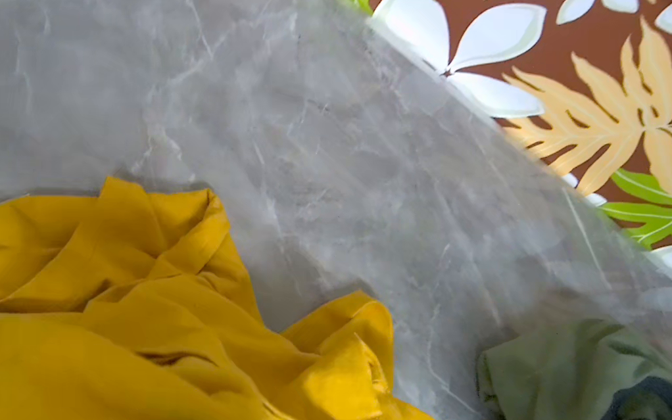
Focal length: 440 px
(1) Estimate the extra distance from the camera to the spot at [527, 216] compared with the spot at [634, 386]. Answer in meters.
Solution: 0.151 m
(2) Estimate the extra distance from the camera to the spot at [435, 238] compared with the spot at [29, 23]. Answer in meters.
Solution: 0.172 m
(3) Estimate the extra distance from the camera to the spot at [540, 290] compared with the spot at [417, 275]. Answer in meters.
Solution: 0.095 m
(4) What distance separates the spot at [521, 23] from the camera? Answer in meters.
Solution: 0.512 m
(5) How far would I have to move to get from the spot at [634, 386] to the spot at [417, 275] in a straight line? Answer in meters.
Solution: 0.177 m
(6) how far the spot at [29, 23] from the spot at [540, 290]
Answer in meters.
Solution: 0.541 m
